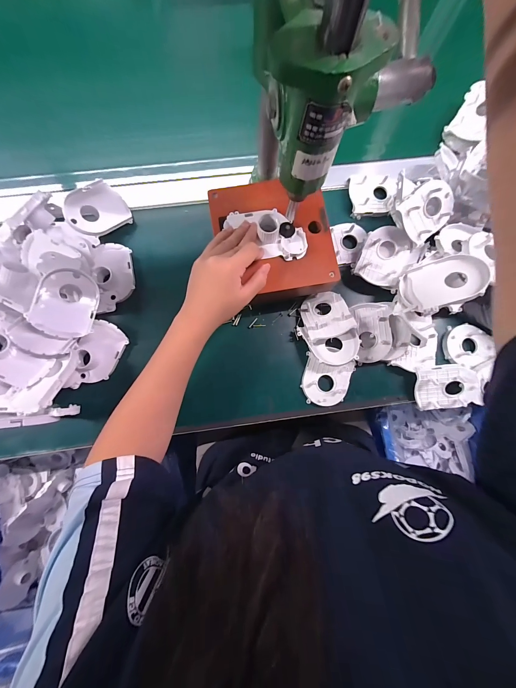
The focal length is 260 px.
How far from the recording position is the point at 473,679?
0.13 m

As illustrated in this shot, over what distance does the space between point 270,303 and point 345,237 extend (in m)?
0.16

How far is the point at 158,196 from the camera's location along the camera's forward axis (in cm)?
43.3

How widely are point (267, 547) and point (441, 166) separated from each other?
1.734 feet

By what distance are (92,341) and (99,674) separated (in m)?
0.32

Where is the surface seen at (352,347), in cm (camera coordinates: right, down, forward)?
(13.1, 0.5, 36.2)

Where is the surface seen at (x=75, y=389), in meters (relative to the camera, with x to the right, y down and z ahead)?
(-0.253, 0.063, 0.363)

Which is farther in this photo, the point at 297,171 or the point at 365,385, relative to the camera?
the point at 365,385

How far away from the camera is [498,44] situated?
6.94 inches

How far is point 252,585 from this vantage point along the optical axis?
18.2 cm

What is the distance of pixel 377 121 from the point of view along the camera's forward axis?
0.88 metres

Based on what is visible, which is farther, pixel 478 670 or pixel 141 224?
pixel 141 224

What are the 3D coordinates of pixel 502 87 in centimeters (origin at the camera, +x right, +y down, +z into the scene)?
(17.1, -17.9, 18.4)

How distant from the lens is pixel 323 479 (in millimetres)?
245

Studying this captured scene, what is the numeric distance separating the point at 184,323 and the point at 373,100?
0.26m

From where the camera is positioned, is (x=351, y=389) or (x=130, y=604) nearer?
(x=130, y=604)

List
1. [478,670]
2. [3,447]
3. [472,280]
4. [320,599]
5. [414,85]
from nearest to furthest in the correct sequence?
[478,670] → [320,599] → [414,85] → [472,280] → [3,447]

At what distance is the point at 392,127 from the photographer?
2.819 feet

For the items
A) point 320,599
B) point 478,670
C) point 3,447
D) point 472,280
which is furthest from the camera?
point 3,447

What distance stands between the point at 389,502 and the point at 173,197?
50.2 cm

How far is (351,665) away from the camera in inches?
5.90

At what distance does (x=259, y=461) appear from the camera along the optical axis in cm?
34.2

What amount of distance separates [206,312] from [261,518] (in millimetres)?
208
